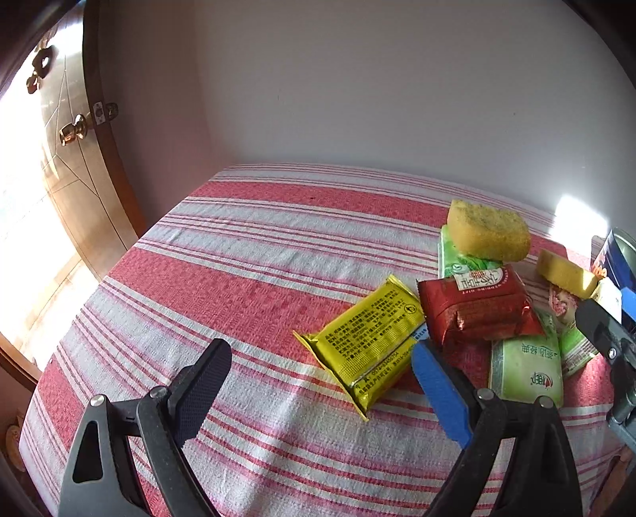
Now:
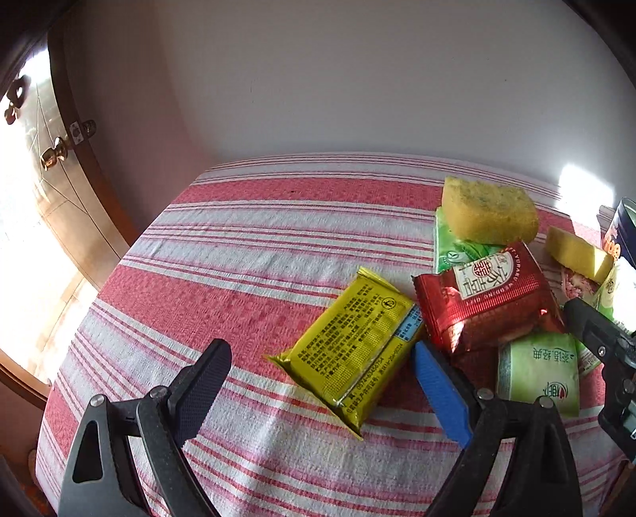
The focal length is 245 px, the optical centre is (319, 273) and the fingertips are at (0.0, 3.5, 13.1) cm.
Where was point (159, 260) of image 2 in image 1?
[178, 247]
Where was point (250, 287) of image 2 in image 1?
[273, 279]
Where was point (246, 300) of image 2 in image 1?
[269, 290]
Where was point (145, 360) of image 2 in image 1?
[161, 338]
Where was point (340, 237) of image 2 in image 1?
[356, 242]
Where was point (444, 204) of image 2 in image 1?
[449, 223]
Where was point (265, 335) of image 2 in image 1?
[287, 321]
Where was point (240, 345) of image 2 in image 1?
[263, 329]
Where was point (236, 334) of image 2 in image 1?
[259, 319]
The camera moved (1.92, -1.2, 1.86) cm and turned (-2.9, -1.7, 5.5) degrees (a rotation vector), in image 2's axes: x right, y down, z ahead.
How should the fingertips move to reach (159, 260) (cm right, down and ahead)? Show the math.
In image 1: (178, 247)
Lens distortion: too large to triangulate
Depth ≈ 21.1 cm
Right of the camera ≈ -16.3 cm
Down from the camera ≈ -1.3 cm
Offset = (right, down, depth) - fingertips = (-16.3, -1.3, 21.1) - (0.0, 3.5, 13.1) = (-16.3, -4.8, 8.0) cm
Is that point where the fingertips would close? no
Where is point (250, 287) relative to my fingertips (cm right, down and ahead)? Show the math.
In image 1: (273, 279)
Lens distortion: small
Without the rotation = (273, 279) rotated by (2.9, 1.7, -5.5) degrees = (281, 271)
Shift in x = 281 - 250 = 31 px
Pixels from centre = 281 - 319 = -38 px
Depth = (focal length × move right - pixels from centre × move ahead) / shift = (245 × 1.92 - (-38) × 1.86) / 31 = (470.4 - (-70.68)) / 31 = 541.08 / 31 = 17.5 cm
Right of the camera ≈ -5.1 cm
Down from the camera ≈ 1.0 cm
Offset = (right, down, depth) - fingertips = (-5.1, 1.0, 17.5) - (0.0, 3.5, 13.1) = (-5.1, -2.5, 4.4) cm
Is that point where the fingertips would close? no
